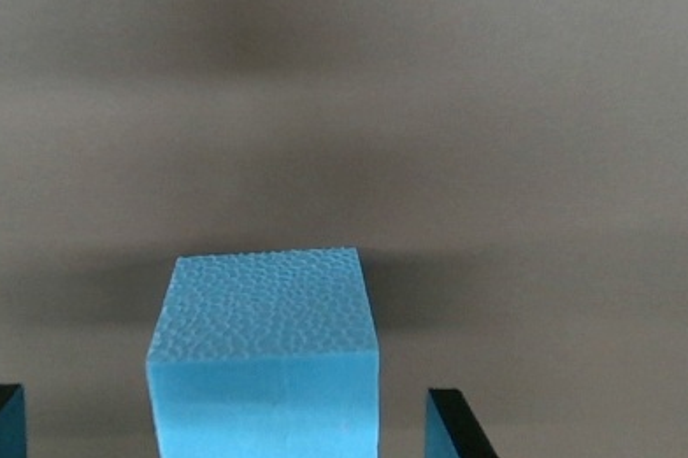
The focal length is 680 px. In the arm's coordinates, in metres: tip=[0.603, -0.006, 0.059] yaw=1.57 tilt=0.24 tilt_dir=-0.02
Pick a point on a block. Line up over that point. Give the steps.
Block: pixel (269, 392)
Going straight down, the gripper lands at: (231, 365)
Offset right in the image ≈ 0.010 m
Offset up in the image ≈ -0.008 m
Image right, in the arm's axes = (cos(yaw), sin(yaw)) = (cos(1.57), sin(1.57)) = (0.001, 1.000)
Image up, in the arm's axes = (-sin(yaw), cos(yaw)) = (-1.000, 0.001)
Move = offset right × image right + offset up × image up = 0.010 × (0.001, 1.000) + (-0.008) × (-1.000, 0.001) = (0.008, 0.010) m
New position = tip + move = (0.603, -0.006) + (0.008, 0.010) = (0.611, 0.004) m
Length of the move = √(0.008² + 0.010²) = 0.013 m
Lined up before the move (within 0.02 m)? 0.013 < 0.02, so yes
